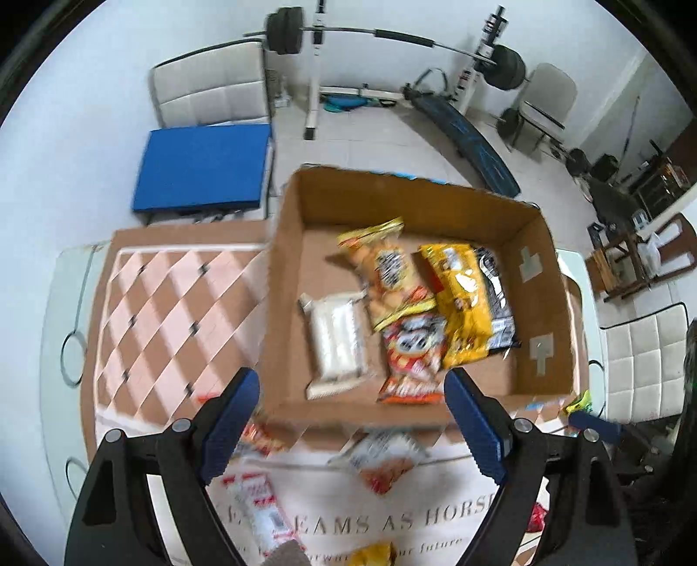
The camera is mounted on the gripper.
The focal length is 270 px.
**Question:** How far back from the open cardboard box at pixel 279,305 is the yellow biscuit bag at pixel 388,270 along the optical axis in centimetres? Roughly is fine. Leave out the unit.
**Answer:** 5

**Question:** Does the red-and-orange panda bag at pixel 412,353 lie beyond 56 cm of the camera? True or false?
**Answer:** False.

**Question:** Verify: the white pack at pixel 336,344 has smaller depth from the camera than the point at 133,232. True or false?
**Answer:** True.

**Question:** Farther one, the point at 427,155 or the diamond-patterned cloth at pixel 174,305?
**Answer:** point at 427,155

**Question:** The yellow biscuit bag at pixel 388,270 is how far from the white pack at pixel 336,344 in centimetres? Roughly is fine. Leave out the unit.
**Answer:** 11

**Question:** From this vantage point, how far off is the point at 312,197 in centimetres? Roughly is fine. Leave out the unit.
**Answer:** 32

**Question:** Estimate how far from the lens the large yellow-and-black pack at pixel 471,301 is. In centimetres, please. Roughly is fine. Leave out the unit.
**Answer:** 32

